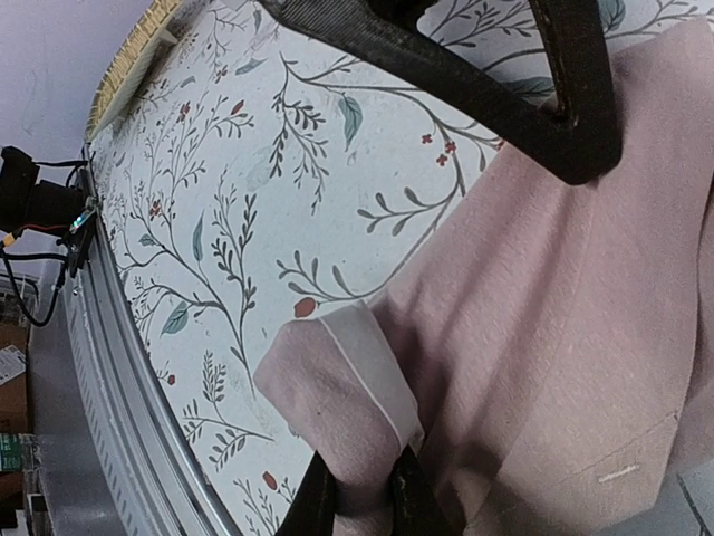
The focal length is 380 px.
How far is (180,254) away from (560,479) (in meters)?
0.204

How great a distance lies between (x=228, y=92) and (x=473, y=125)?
16.8 centimetres

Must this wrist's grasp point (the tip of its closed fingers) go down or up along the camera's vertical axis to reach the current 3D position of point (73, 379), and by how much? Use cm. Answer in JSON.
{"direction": "down", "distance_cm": 6.3}

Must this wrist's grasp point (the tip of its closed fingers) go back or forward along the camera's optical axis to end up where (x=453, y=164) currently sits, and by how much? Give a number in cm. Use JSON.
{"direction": "forward", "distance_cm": 2.0}

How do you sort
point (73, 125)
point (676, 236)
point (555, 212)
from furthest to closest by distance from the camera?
point (73, 125) > point (555, 212) > point (676, 236)

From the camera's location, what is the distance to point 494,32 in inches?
4.43

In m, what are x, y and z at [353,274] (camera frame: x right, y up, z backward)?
(-0.002, -0.003, -0.127)

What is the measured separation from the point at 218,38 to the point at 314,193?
210 mm

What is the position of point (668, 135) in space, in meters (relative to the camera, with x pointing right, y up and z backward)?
(0.071, 0.030, -0.064)

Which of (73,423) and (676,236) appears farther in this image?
(73,423)

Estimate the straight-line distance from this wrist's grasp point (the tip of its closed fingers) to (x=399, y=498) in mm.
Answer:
29

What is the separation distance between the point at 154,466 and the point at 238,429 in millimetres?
92

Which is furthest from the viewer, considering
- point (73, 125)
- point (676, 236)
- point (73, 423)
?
point (73, 125)

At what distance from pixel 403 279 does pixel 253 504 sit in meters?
0.111

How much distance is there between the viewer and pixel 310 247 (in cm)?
14.0

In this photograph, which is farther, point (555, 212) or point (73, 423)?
point (73, 423)

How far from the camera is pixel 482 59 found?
0.114 m

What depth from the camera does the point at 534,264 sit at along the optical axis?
3.27 inches

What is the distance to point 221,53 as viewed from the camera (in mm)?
238

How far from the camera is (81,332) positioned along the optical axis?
0.973 ft

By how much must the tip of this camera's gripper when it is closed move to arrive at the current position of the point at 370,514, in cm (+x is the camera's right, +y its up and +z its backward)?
(0.1, 0.0, 2.5)

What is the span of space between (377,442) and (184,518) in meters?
0.158

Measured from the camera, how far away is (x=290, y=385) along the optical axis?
8.2 cm

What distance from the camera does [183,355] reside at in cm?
17.8

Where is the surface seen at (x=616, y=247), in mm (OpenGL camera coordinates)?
(56, 4, -69)

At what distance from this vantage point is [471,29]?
0.118 meters

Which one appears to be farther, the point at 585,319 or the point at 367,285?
the point at 367,285
